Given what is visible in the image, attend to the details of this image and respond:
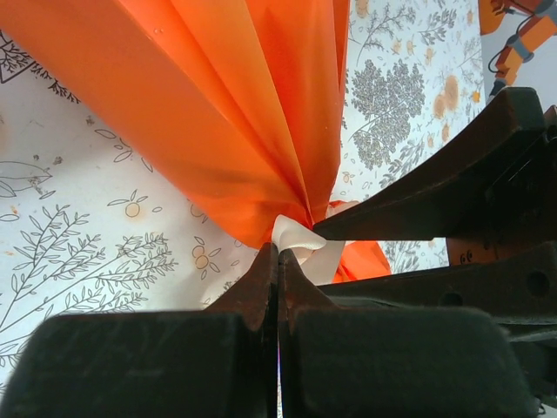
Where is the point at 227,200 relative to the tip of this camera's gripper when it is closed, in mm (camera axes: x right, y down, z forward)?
(-27, -24, 34)

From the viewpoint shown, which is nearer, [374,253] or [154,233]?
[154,233]

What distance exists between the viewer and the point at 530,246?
123mm

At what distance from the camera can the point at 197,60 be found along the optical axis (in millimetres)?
119

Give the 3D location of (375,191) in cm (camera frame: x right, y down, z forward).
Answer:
(10.6, -1.9, 35.9)

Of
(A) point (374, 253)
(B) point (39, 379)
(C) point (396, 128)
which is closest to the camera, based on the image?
(B) point (39, 379)

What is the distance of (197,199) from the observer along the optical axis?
181mm

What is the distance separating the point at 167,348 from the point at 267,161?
134mm

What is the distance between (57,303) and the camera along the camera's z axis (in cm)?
17.7

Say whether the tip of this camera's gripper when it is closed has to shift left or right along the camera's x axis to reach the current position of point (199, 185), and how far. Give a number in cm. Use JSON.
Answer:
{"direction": "left", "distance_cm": 3.9}

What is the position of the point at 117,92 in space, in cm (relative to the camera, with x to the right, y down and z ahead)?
(-6.0, -4.4, 12.9)

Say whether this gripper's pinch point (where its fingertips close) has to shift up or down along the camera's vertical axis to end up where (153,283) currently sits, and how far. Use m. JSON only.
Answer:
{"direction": "down", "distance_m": 0.027}

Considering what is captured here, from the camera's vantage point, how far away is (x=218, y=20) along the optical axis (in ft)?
0.36

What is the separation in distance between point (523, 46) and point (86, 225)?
66.3 cm

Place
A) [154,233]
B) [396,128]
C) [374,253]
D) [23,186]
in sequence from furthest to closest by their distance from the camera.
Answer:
[396,128] → [374,253] → [154,233] → [23,186]

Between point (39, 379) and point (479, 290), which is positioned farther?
point (479, 290)

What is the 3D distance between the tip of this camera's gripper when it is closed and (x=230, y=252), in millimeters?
102

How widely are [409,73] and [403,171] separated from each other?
0.363 feet

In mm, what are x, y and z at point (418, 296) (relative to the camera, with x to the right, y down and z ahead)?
(58, 35, 138)

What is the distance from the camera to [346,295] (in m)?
0.16

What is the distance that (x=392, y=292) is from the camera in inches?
5.78

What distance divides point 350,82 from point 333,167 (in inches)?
5.99

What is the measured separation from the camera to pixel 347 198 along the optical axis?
330 millimetres

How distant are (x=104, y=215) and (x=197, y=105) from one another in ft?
0.32

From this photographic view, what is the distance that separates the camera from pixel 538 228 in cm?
11.9

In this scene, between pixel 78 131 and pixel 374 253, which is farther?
pixel 374 253

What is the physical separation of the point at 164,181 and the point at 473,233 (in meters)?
0.17
